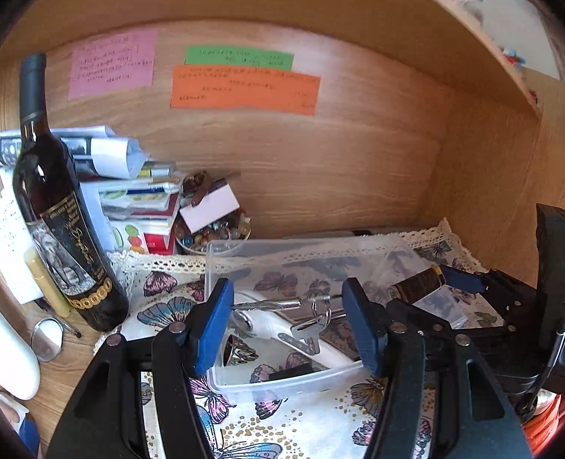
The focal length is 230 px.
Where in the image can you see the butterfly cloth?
(251,431)

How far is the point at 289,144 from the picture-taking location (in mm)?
329

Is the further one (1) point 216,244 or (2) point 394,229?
(2) point 394,229

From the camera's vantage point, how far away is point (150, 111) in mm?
244

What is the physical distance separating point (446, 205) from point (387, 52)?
1.093 feet

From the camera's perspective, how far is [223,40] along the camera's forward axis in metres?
0.21

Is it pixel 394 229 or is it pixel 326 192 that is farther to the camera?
pixel 394 229

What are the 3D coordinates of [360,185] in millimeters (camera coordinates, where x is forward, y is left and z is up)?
(406, -147, 81)

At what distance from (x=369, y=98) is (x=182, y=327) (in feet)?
1.26

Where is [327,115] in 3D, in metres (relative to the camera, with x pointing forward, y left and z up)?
(0.314, -0.068, 0.174)

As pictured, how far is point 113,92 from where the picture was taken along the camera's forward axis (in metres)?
0.21

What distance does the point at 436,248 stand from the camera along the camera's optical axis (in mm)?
392

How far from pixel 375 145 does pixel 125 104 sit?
0.41m

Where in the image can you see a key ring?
(322, 312)

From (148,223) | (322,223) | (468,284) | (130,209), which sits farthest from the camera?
(322,223)

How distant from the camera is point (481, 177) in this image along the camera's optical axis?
30.4 centimetres

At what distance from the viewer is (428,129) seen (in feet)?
1.19

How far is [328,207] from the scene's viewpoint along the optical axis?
0.41 m

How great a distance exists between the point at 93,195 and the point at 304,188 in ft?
1.02
